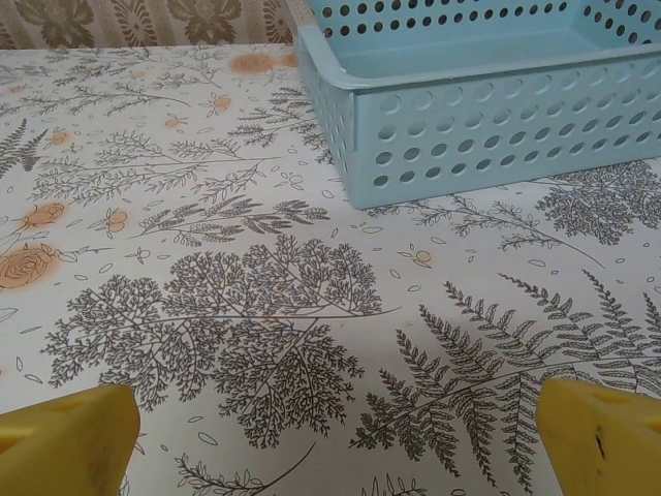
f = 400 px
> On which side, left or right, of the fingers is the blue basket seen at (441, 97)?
right
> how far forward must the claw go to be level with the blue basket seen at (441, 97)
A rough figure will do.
12 cm
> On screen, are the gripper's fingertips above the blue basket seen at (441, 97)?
no
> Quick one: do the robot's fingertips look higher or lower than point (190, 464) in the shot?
higher
